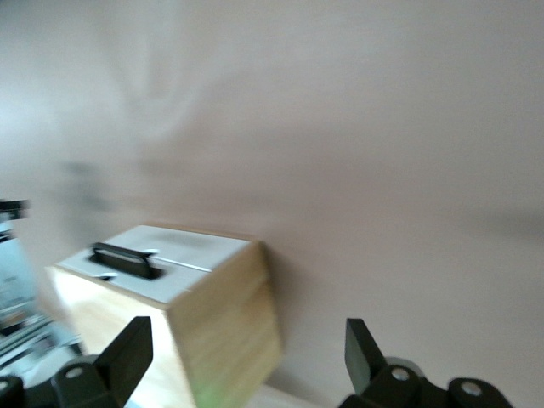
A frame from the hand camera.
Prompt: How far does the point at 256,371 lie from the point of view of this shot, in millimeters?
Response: 566 mm.

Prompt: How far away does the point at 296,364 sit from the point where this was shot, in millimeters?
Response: 628 mm.

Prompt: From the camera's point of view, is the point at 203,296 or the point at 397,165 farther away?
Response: The point at 203,296.

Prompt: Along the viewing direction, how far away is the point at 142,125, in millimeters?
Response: 622 mm.

